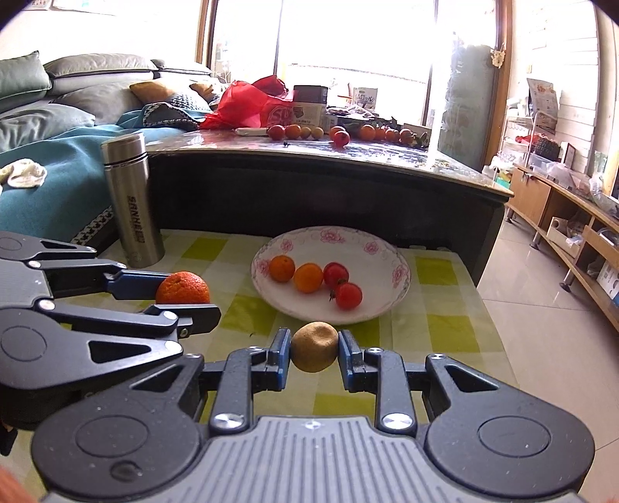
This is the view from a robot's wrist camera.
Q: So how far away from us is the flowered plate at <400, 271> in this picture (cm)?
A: It's roughly 33.2 cm from the lens.
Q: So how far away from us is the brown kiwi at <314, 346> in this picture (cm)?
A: It's roughly 13.1 cm from the lens.
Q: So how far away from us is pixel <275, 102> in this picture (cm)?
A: It's roughly 60.8 cm from the lens.
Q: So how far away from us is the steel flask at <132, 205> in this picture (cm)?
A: It's roughly 32.0 cm from the lens.
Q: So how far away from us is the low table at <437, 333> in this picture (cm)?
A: It's roughly 28.7 cm from the lens.
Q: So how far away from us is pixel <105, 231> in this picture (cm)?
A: It's roughly 41.5 cm from the lens.
